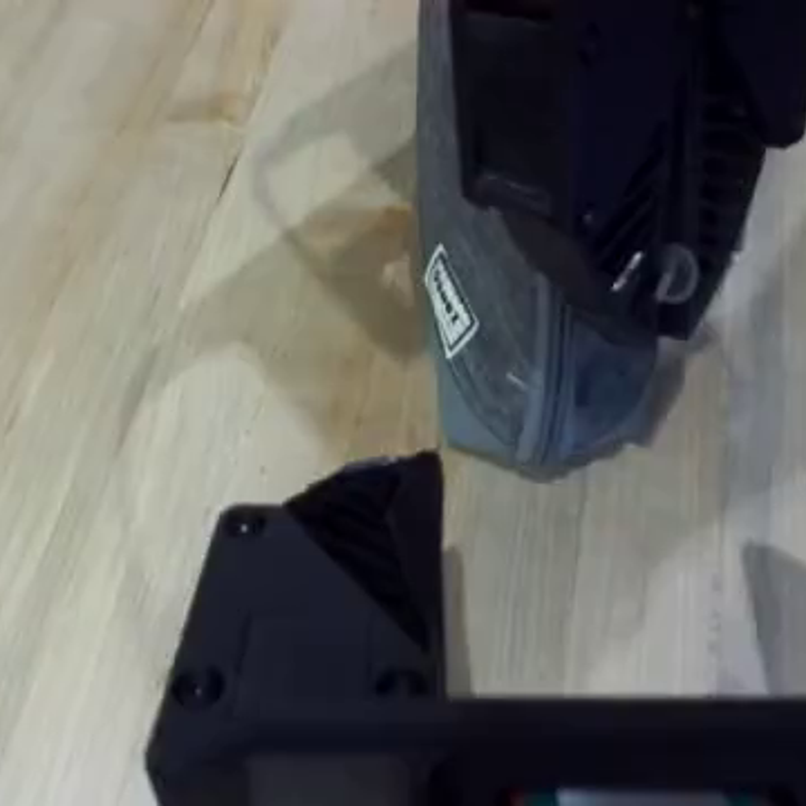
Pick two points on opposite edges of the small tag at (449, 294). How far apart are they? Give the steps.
Physical size ≈ 3.8 cm
Edge pixels: (435, 248), (464, 345)
Size in the image = √((464 − 435)² + (345 − 248)²) = 101 px
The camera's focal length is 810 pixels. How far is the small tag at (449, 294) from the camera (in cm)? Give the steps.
Depth = focal length × physical size / size in the image = 810 × 3.8 / 101 = 30.5 cm
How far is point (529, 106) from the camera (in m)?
0.169
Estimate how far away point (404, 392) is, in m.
0.322
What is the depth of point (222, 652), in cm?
13.2
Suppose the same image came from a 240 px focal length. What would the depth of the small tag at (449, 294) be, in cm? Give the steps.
Depth = focal length × physical size / size in the image = 240 × 3.8 / 101 = 9.0 cm
